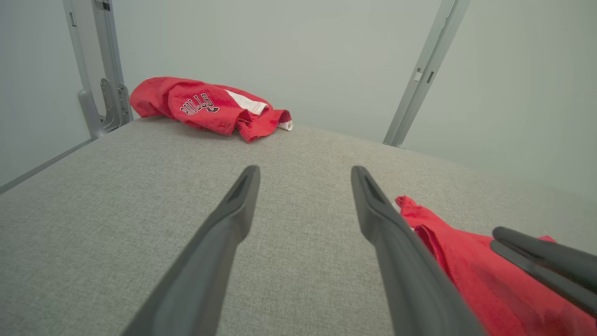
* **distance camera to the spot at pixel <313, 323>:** 17.7 centimetres
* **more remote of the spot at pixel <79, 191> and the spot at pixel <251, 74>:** the spot at pixel <251, 74>
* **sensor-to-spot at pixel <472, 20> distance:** 54.3 centimetres
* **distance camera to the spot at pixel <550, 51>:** 55.3 centimetres
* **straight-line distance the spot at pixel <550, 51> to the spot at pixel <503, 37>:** 13.9 centimetres
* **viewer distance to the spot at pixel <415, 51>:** 59.1 centimetres
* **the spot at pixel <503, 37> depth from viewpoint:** 55.3 centimetres
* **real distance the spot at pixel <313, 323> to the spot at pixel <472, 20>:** 73.4 centimetres
